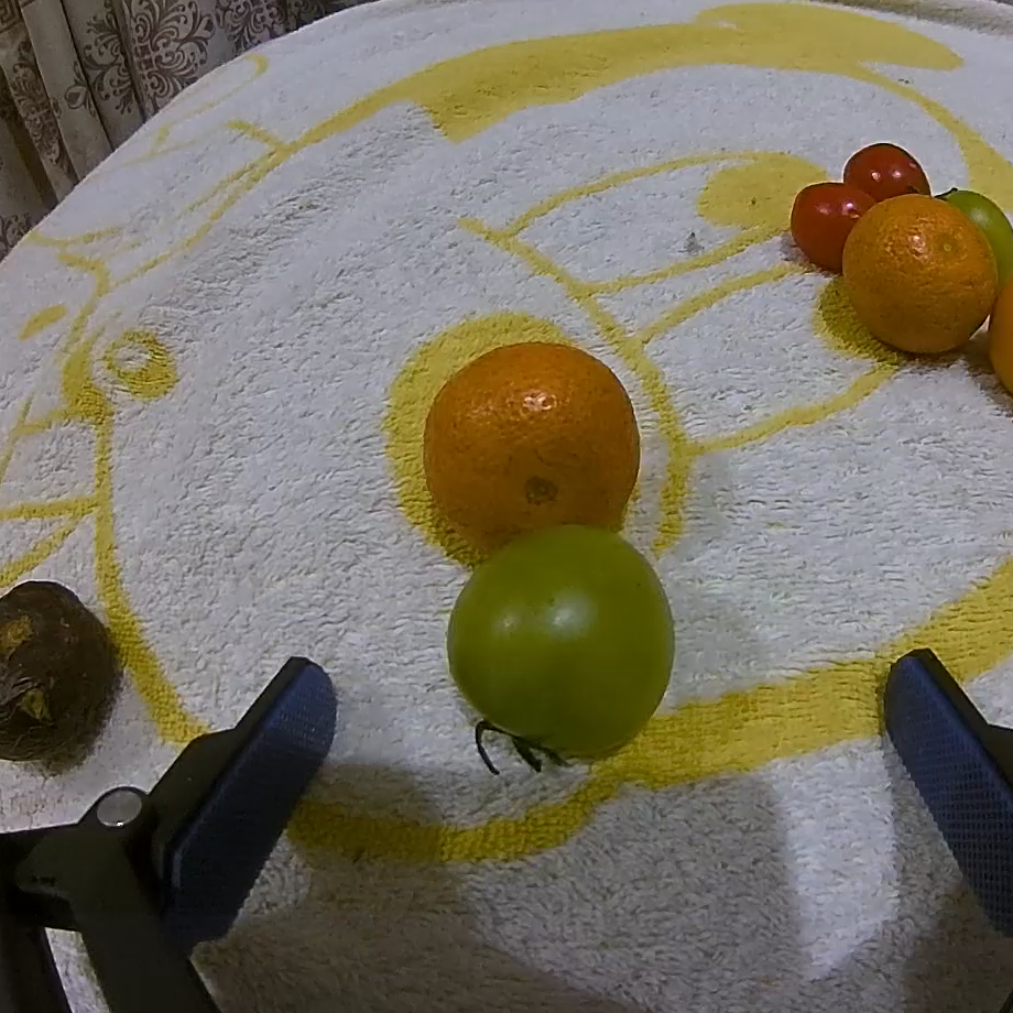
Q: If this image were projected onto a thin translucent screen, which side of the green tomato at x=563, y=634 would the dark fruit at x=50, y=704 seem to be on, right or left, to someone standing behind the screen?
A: right
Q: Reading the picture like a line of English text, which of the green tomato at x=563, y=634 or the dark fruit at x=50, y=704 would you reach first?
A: the dark fruit
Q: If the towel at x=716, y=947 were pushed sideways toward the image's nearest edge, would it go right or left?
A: right
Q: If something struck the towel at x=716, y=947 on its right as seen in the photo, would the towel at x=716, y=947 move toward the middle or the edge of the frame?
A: the middle
